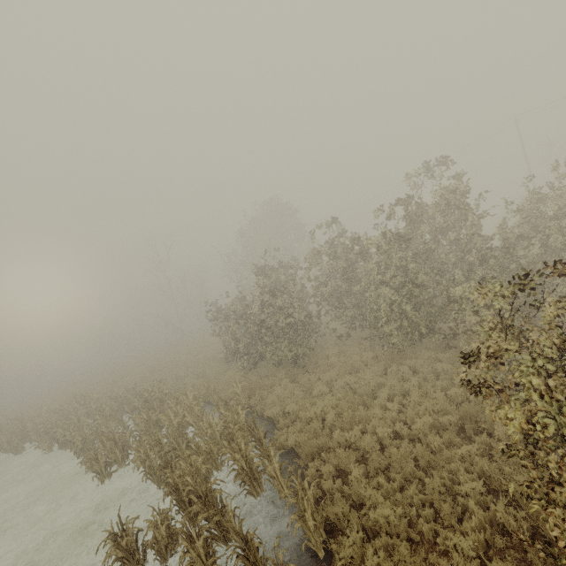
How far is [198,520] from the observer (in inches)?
245

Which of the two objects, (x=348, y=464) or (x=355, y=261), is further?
(x=355, y=261)

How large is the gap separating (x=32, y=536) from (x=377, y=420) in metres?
13.8

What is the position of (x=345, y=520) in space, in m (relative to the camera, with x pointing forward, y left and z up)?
(6.27, -1.38, -5.26)

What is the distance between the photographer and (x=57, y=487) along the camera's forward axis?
13.7 meters

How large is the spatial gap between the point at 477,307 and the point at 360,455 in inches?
210

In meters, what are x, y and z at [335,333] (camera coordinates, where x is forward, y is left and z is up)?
(18.48, -3.44, -3.32)

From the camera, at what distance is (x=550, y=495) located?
3.86 meters

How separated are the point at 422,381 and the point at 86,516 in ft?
44.3

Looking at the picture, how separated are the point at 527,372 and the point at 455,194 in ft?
33.5

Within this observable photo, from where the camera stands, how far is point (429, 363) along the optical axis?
10.9m

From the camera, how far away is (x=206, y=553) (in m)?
5.96

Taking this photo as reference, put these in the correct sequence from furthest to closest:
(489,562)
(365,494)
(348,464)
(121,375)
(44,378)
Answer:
(44,378), (121,375), (348,464), (365,494), (489,562)

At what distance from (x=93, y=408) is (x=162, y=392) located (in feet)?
15.5

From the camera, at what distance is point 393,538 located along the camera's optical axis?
18.4 ft

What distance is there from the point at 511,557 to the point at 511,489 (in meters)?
1.25

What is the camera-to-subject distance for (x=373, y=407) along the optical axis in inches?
397

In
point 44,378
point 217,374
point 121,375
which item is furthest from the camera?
point 44,378

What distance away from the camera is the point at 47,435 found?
19.1m

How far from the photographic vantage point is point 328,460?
810cm

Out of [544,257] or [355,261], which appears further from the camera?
[355,261]

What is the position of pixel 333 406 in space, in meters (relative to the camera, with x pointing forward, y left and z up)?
(10.56, -1.90, -4.60)
